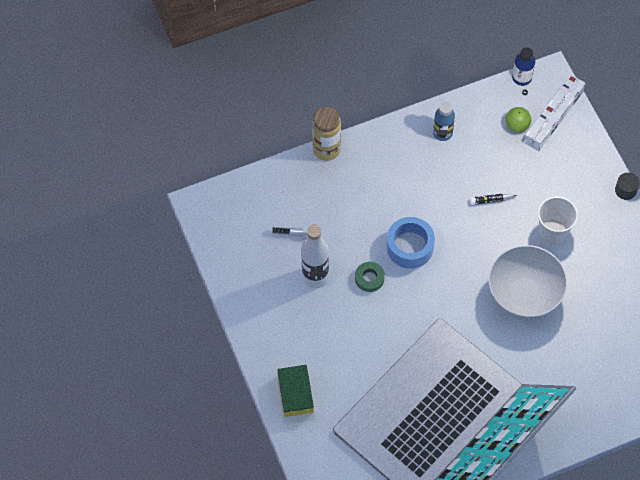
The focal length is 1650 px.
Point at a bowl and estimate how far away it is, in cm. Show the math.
Location: (527, 281)
Edges: (500, 254), (554, 308)
Apparent size = √((554 - 500)² + (308 - 254)²) = 76 px
Real size ≈ 17.0 cm
Depth = focal length · real size / apparent size = 1650 · 17.0 / 76 = 369.1 cm
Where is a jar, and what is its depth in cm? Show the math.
Location: (326, 133)
Edges: (313, 134), (340, 134)
Apparent size = 340 - 313 = 27 px
Real size ≈ 6.1 cm
Depth = focal length · real size / apparent size = 1650 · 6.1 / 27 = 372.8 cm
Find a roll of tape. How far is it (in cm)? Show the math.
Location: (412, 227)
Edges: (411, 217), (411, 268)
Apparent size = 268 - 217 = 51 px
Real size ≈ 11.6 cm
Depth = focal length · real size / apparent size = 1650 · 11.6 / 51 = 375.3 cm
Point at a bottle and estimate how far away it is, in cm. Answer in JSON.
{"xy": [444, 122], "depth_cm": 378.2}
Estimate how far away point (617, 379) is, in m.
3.590
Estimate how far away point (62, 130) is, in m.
4.894
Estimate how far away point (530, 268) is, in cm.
369.4
